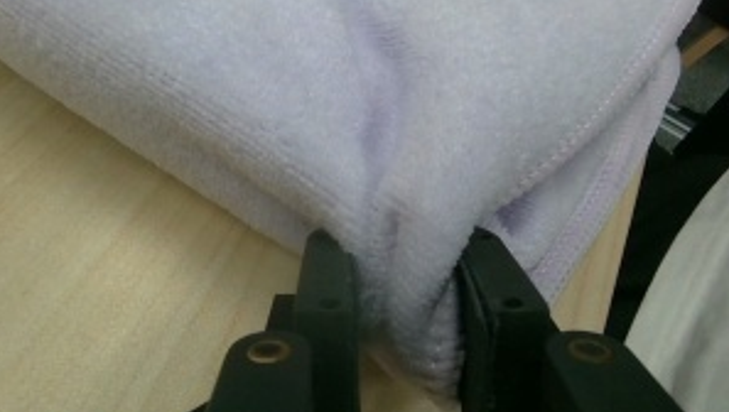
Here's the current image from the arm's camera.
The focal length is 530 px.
Out of the white towel near (320, 74) and the spot at (578, 256), which is closer in? Answer in a sentence.
Answer:
Looking at the white towel near (320, 74) and the spot at (578, 256), what sits nearer the lens is the white towel near (320, 74).
Ranking the spot at (565, 28) and the spot at (484, 337) by distance from the camera, which comes out farther? Answer in a sentence.
Answer:
Between the spot at (565, 28) and the spot at (484, 337), the one lying at greater depth is the spot at (565, 28).
How much distance separates the camera from the spot at (575, 62)? Answer in a sentence.
Answer:
From the viewpoint of this photo, the spot at (575, 62) is 0.119 m away.
How far is the white towel near (320, 74) located from the spot at (281, 290)? Reply in plain English.
Answer:
Straight-line distance, the white towel near (320, 74) to the spot at (281, 290): 0.042 m.
Let me know the depth of the spot at (281, 290). Answer in a sentence.
Answer:
The depth of the spot at (281, 290) is 0.101 m.
